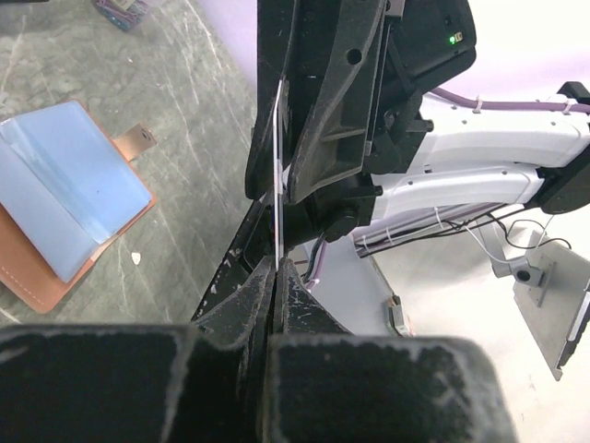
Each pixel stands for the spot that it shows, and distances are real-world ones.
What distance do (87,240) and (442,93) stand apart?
0.34 m

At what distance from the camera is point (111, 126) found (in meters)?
0.32

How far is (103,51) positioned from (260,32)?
23.6 centimetres

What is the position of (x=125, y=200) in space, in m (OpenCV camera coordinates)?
(-0.133, -0.018, 0.283)

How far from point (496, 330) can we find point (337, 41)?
120.1 cm

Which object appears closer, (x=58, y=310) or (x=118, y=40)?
(x=58, y=310)

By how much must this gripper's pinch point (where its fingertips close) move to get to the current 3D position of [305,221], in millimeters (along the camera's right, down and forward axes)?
(13, -22, 296)

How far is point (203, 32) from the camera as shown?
543mm

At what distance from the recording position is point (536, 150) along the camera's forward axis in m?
0.36

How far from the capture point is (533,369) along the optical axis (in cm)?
112.9

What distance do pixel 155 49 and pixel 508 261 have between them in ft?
2.44

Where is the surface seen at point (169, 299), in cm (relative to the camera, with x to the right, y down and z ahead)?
(-10.5, 6.4, 30.3)

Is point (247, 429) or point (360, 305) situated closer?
point (247, 429)

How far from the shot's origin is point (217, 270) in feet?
1.22

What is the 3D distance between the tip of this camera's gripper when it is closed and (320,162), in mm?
57

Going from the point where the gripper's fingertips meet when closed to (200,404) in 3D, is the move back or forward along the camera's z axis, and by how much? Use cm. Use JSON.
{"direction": "back", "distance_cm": 11.2}

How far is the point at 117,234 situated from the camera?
274 mm

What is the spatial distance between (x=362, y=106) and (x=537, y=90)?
0.59 meters

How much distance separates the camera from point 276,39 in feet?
0.61

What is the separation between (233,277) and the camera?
388mm

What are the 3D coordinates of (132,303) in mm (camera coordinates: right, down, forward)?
(-122, 60, 271)

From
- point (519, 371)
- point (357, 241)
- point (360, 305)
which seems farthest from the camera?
point (519, 371)

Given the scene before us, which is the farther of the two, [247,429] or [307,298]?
[307,298]

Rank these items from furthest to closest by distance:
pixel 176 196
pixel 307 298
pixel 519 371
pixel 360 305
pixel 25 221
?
pixel 519 371, pixel 360 305, pixel 176 196, pixel 25 221, pixel 307 298

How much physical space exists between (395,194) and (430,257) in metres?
0.73

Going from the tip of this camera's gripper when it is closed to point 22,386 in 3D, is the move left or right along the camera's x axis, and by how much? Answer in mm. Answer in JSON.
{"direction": "left", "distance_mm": 25}

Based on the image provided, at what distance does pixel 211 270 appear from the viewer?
0.36 meters
